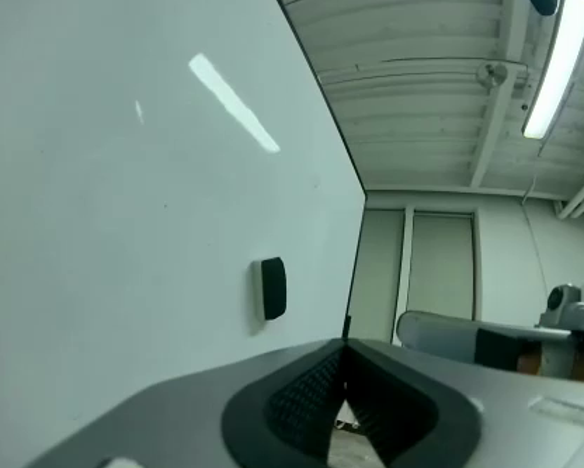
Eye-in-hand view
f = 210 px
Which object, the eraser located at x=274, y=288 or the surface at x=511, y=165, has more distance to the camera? The surface at x=511, y=165
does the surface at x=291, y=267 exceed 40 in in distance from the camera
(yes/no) No
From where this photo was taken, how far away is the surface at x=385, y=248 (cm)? 200.4 cm
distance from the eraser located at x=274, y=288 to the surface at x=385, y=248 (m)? 1.912 m
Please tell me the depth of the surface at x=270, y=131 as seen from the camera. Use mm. 367 mm
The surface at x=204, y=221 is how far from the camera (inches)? 11.0 in
